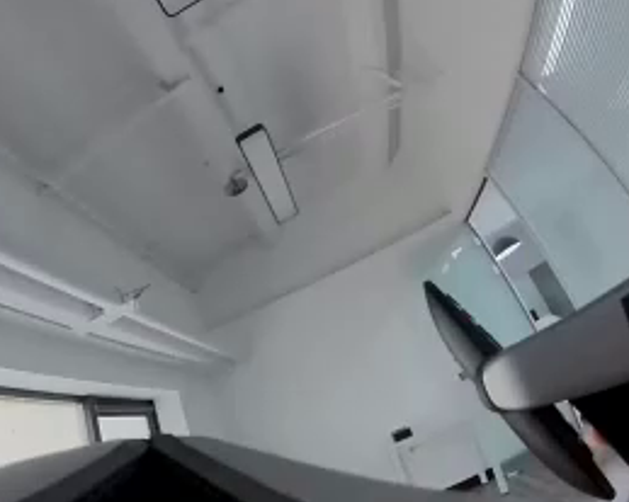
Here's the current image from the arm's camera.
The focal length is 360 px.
Query: Is the spot at pixel (397,277) more in the foreground than the spot at pixel (367,112)?
A: Yes B: No
Result: B
Query: If I'm looking through this camera, how far away is the spot at pixel (411,175)?
A: 15.42 meters B: 8.36 meters C: 4.53 meters
Result: C
Query: Which object, the spot at pixel (316,30) or the spot at pixel (411,478), has more distance to the camera?
A: the spot at pixel (316,30) B: the spot at pixel (411,478)
Result: B
Query: In this picture, how far from the camera is the spot at pixel (278,430)?
A: 5.33 meters B: 3.57 meters
Result: B
Query: Camera distance of the spot at pixel (355,442)?
A: 7.58 meters B: 2.36 meters C: 3.48 meters D: 5.14 meters
Result: C
